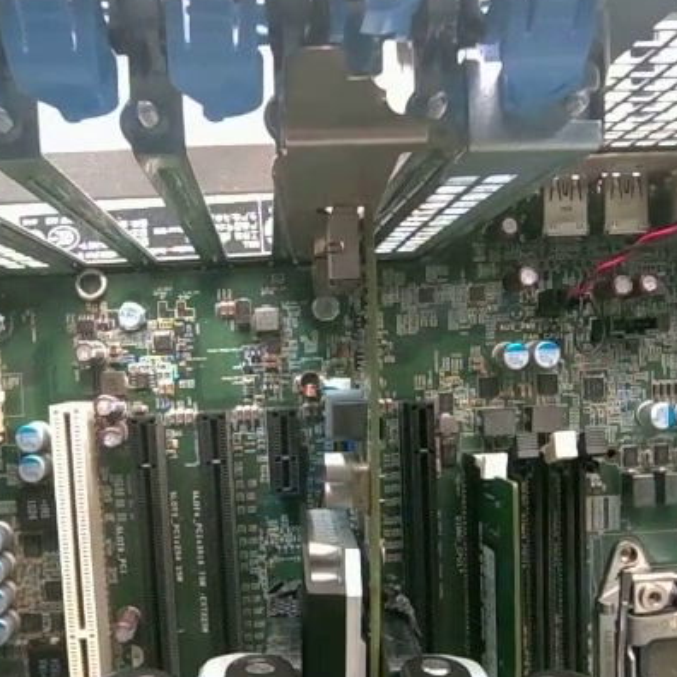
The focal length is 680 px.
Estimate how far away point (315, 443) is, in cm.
20.6
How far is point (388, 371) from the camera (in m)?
0.208
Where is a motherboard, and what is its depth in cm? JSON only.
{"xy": [217, 364], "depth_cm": 20.5}
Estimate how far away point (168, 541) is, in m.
0.206
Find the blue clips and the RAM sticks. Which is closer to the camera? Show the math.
Blue clips: at (217, 50), depth: about 8.3 cm
RAM sticks: at (494, 570), depth: about 19.4 cm
Comparison: 8.3 < 19.4
Closer to the camera: blue clips
